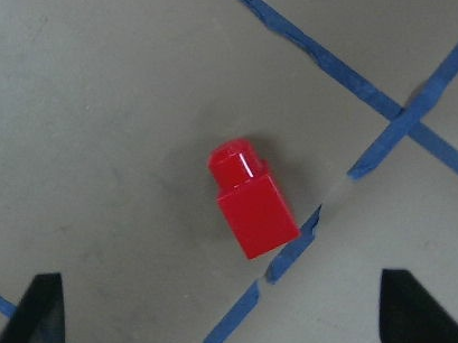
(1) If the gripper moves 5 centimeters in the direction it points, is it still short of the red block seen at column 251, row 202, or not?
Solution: Yep.
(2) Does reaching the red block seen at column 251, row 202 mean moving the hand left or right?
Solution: Right.
